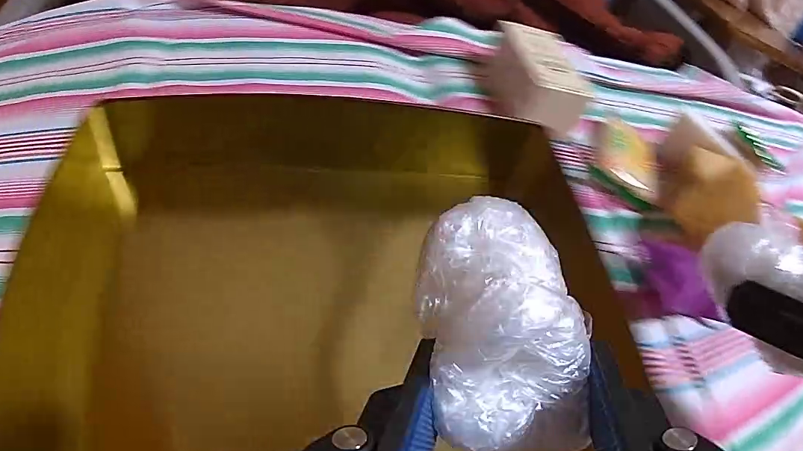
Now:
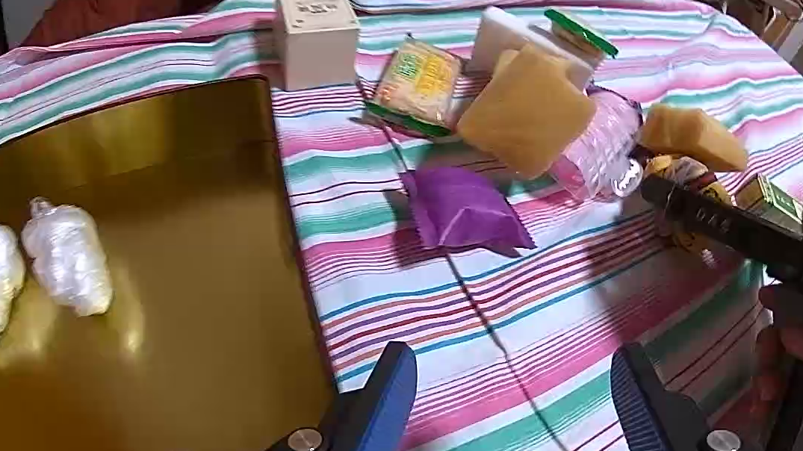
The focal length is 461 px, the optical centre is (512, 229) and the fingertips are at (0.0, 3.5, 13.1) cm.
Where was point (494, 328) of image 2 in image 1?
[708, 383]
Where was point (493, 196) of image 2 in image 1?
[708, 278]
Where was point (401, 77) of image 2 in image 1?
[615, 150]
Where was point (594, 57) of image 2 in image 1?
[755, 164]
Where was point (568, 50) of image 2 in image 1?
[741, 156]
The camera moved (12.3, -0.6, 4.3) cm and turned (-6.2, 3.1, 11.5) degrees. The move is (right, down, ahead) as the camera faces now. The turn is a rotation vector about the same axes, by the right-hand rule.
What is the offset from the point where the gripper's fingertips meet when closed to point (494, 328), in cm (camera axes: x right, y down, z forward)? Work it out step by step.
Match in image 1: (708, 383)
Lens distortion: too large to triangulate
Depth by eye ≈ 22.2 cm
Right of the camera = (x − centre x) × depth / focal length = (494 − 512) × 22.2 / 461 = -0.9 cm
Down from the camera = (y − centre y) × depth / focal length = (328 − 229) × 22.2 / 461 = 4.8 cm
From the fingertips = (right, down, depth) − fingertips = (-0.9, 4.8, 22.2) − (0.0, 3.5, 13.1) = (-0.9, 1.3, 9.1) cm
If I closed now, would that point be between the fingertips? no
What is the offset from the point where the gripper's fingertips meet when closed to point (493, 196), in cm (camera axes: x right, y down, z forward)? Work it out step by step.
Match in image 1: (708, 278)
Lens distortion: too large to triangulate
Depth by eye ≈ 24.4 cm
Right of the camera = (x − centre x) × depth / focal length = (493 − 512) × 24.4 / 461 = -1.0 cm
Down from the camera = (y − centre y) × depth / focal length = (196 − 229) × 24.4 / 461 = -1.7 cm
From the fingertips = (right, down, depth) − fingertips = (-1.0, -1.7, 24.4) − (0.0, 3.5, 13.1) = (-1.0, -5.2, 11.3) cm
If I closed now, would that point be between the fingertips? no
